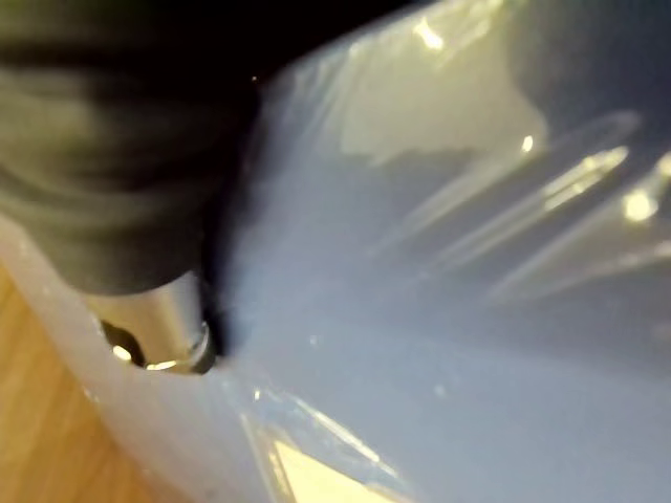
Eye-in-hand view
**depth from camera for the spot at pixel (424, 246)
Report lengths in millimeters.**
About 72 mm from the camera.

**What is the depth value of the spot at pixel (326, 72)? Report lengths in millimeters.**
Close to 62 mm.

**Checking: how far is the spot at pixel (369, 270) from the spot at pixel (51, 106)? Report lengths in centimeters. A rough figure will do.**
Approximately 9 cm.

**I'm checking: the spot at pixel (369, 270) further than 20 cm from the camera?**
No

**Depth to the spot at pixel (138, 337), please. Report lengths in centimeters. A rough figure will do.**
11 cm or so.

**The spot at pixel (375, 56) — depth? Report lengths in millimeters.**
The depth is 57 mm.

